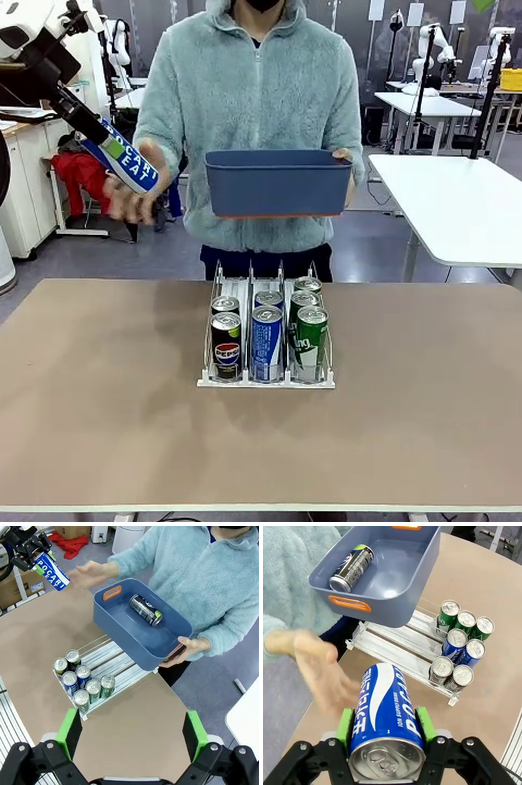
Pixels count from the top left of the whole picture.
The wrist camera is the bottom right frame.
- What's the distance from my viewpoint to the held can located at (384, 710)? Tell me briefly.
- Around 125 mm.
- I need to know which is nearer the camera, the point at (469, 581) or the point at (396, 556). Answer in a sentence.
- The closer one is the point at (396, 556).
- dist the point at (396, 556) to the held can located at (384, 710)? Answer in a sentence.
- The distance is about 446 mm.
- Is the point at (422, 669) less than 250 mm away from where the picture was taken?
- nope
